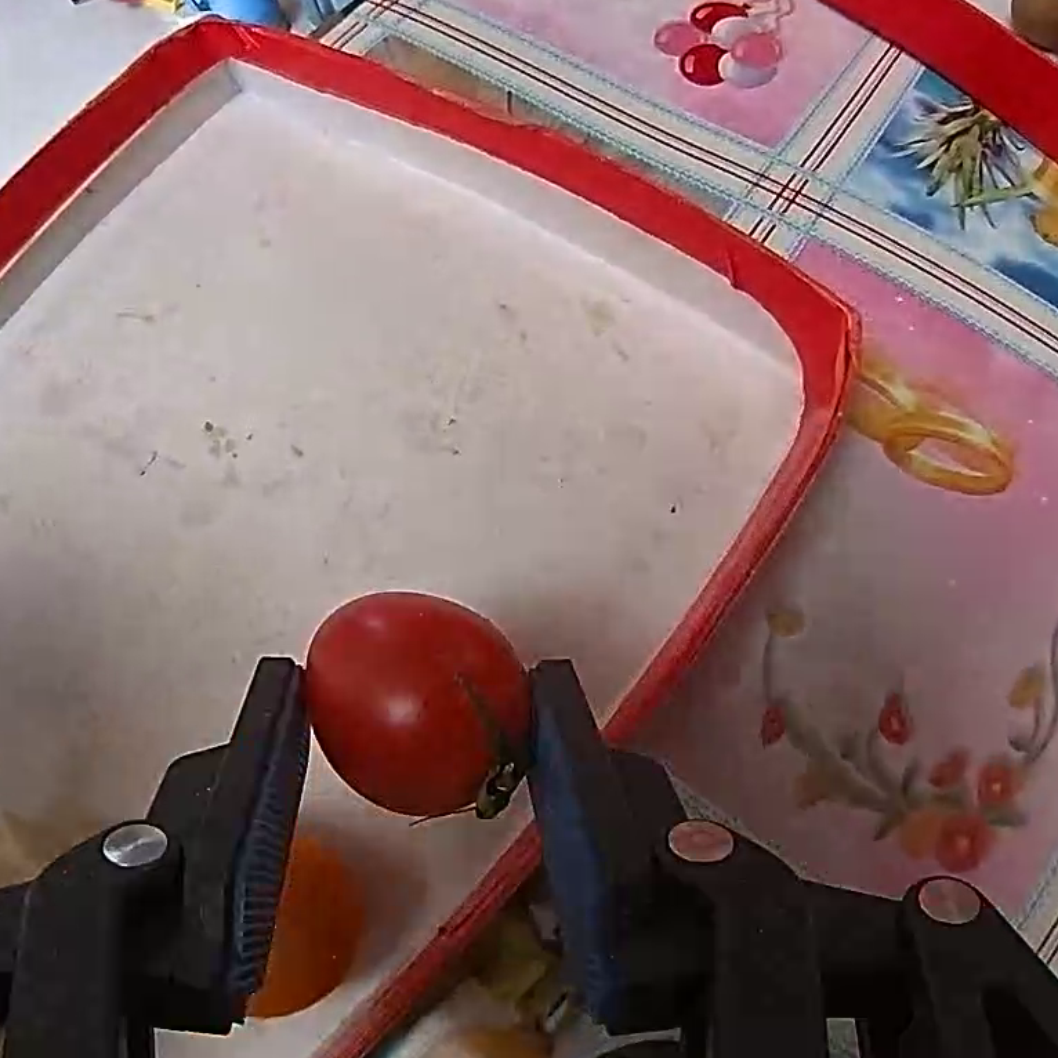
1. For the red tomato, is its width over 10 mm? Yes or no?
yes
